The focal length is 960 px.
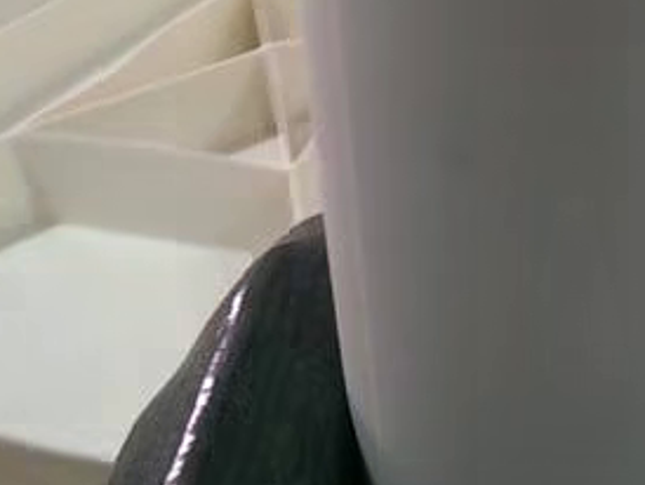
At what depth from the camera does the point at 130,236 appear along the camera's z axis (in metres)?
0.307

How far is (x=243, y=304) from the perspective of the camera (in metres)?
0.068

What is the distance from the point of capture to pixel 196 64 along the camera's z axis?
382 mm

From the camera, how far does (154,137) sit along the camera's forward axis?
1.068 ft

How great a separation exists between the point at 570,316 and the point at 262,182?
9.58 inches

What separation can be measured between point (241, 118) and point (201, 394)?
0.288 metres

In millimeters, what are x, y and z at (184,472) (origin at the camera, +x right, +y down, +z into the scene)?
(-8, 13, 59)

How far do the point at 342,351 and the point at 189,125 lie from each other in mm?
278

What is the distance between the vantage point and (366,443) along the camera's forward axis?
0.064 m

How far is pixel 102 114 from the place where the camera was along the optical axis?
320 mm

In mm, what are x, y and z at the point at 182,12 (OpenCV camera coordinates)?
(-59, -98, 414)

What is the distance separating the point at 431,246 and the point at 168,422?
0.021m

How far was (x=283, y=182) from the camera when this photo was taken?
0.291 meters

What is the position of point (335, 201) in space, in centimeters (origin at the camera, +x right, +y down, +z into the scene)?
(0.1, -0.3, 5.9)

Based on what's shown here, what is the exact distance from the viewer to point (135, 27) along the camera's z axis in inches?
15.72

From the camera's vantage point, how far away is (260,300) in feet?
0.220

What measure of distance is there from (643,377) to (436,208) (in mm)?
15

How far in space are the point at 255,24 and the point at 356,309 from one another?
367 mm
